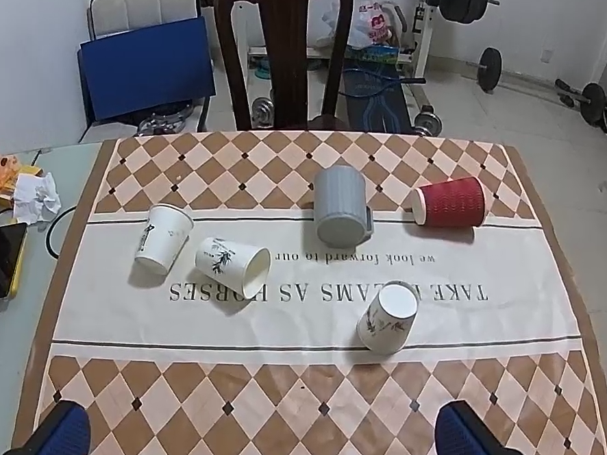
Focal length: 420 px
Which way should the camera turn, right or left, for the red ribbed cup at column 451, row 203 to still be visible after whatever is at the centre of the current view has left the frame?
Right.
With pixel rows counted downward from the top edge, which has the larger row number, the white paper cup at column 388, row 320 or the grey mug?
The white paper cup.
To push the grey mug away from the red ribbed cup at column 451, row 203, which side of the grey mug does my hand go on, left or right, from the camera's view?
Right.
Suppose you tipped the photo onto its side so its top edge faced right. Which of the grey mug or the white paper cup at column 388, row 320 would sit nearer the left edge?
The white paper cup.
